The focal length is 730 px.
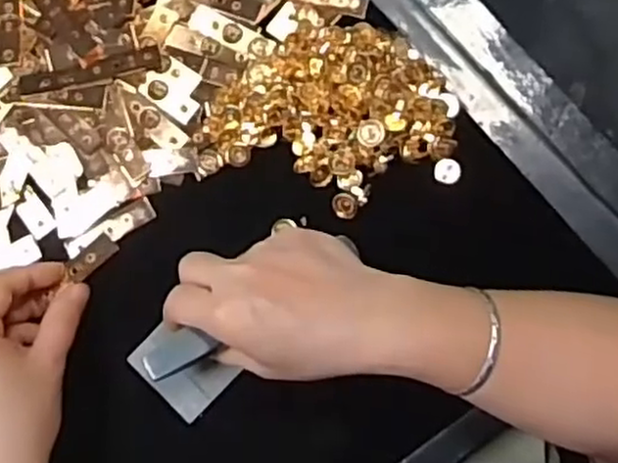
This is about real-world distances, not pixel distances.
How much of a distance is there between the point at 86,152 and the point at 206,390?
0.169 metres

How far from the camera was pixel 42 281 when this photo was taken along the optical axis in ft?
1.402

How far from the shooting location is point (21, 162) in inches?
18.10

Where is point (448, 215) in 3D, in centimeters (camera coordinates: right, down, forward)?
(8.6, -1.0, 46.0)

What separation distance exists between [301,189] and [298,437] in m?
0.150

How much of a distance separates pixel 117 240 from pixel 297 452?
0.171 m

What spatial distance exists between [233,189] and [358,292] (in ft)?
0.395

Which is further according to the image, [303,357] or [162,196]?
[162,196]

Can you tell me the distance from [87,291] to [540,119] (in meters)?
0.305

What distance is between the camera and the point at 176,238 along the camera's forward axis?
1.512 feet

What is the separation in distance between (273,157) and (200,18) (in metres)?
0.108

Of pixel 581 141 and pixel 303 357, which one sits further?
pixel 581 141

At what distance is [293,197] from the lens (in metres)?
0.462

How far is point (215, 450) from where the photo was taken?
17.22 inches

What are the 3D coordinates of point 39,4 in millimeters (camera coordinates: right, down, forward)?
(-178, -151, 468)

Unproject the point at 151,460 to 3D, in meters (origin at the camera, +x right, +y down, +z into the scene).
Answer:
(-0.096, 0.139, 0.441)

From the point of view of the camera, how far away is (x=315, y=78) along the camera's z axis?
0.463 metres

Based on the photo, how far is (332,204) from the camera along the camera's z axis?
0.460 metres

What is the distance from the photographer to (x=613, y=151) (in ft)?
1.539

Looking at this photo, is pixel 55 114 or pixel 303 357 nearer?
pixel 303 357

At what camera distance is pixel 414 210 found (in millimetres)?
460
